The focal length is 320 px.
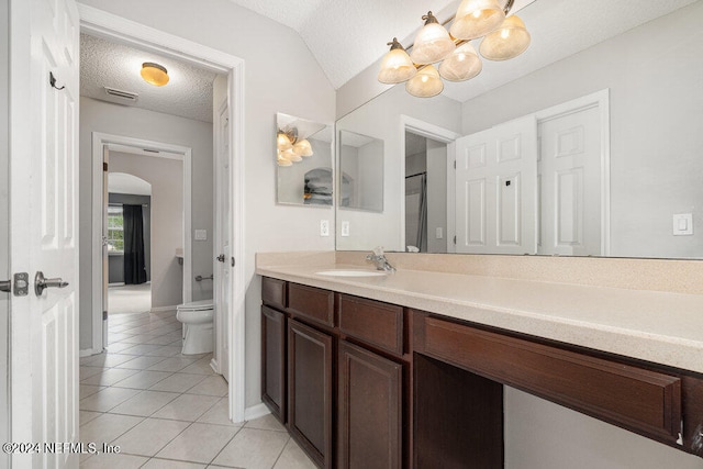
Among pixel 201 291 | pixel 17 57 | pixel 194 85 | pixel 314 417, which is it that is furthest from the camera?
pixel 201 291

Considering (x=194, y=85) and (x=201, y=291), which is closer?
(x=194, y=85)

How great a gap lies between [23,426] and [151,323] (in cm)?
362

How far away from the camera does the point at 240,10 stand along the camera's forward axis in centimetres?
187

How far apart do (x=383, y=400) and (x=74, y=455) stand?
4.30 feet

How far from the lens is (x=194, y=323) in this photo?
290cm

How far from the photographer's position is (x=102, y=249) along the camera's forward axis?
121 inches

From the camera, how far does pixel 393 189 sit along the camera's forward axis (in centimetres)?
193

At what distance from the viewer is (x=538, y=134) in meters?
1.25

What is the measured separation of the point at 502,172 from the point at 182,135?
11.4ft

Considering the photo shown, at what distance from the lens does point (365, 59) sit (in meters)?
2.02

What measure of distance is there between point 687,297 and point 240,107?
2066mm

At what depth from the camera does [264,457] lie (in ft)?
4.99

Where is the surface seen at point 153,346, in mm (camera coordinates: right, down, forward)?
(-1931, 1091, 3086)

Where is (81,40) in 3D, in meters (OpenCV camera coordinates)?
(-1.84, -1.33, 2.16)

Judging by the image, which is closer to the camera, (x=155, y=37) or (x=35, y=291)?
(x=35, y=291)

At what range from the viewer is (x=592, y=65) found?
110cm

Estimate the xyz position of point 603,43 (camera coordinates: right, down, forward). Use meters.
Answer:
(0.85, -0.65, 1.07)

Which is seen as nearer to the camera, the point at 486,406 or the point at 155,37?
the point at 486,406

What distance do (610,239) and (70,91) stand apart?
212 cm

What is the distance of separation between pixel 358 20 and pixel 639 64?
4.72 ft

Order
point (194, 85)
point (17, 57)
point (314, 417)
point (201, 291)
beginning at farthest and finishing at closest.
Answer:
point (201, 291), point (194, 85), point (314, 417), point (17, 57)

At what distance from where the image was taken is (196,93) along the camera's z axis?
9.93 feet
